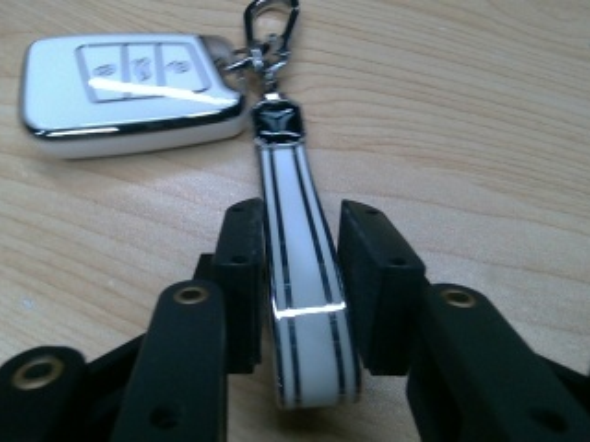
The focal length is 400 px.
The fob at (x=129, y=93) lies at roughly 12 cm from the camera.
